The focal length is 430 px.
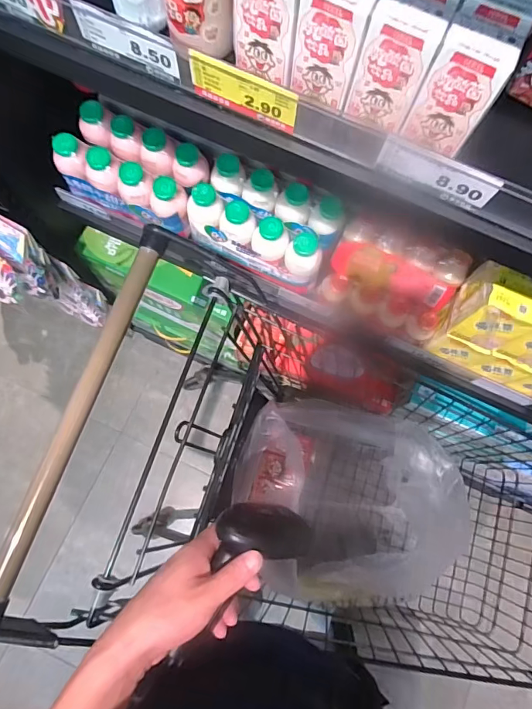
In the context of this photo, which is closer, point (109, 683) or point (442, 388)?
point (109, 683)

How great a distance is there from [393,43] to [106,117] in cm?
48.0

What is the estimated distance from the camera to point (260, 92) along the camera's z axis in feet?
1.096

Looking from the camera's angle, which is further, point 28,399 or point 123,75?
point 28,399

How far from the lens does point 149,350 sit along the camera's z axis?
53.47 inches

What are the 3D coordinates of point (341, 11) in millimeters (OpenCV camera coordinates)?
(51, -232, 291)

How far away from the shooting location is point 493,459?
853 millimetres

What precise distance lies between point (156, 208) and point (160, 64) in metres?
0.286

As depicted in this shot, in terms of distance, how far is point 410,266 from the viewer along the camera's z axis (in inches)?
23.22

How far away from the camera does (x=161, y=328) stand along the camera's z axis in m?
1.132

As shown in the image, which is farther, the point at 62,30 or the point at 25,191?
the point at 25,191

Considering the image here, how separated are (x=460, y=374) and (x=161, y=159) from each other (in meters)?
0.553

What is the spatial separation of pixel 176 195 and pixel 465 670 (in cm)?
75.7

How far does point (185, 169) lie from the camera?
63.0 cm

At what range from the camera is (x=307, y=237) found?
0.584 meters

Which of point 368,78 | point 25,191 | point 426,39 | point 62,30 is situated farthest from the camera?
point 25,191

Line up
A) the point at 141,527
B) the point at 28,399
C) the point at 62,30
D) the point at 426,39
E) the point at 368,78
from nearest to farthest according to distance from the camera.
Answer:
the point at 426,39 → the point at 368,78 → the point at 62,30 → the point at 141,527 → the point at 28,399

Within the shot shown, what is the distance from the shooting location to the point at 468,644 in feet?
2.172

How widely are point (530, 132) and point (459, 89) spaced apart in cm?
13.5

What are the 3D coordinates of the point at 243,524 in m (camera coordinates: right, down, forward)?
(-0.020, 0.152, 0.386)

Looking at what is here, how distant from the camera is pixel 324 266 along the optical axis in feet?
2.195

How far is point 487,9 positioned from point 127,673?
53.2 centimetres

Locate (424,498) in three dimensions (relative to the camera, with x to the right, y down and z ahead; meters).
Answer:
(0.287, 0.261, 0.779)
